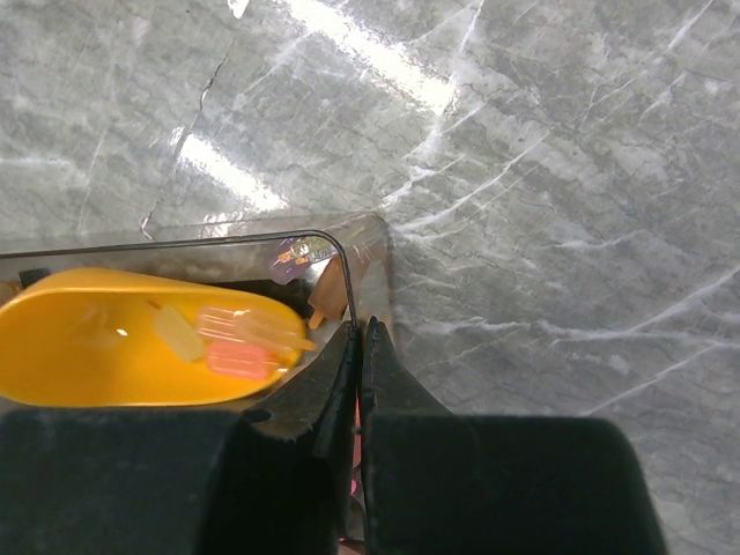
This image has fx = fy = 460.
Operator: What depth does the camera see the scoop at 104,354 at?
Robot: ~0.19 meters
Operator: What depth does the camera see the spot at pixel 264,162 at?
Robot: ~0.19 meters
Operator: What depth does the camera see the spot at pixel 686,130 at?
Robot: ~0.15 meters
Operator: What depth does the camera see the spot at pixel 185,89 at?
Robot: ~0.19 meters
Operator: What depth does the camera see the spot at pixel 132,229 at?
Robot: ~0.21 meters
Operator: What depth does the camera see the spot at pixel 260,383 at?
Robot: ~0.18 meters
